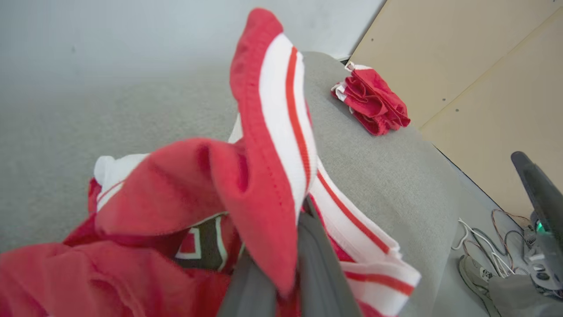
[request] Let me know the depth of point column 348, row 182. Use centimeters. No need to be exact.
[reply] 30 cm
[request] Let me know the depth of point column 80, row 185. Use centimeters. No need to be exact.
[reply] 17 cm
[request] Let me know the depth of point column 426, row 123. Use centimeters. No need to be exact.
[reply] 118 cm
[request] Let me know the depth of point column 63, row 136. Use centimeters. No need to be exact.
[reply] 20 cm
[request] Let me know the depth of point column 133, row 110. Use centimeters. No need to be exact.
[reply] 24 cm
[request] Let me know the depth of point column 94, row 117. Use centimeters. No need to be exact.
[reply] 22 cm
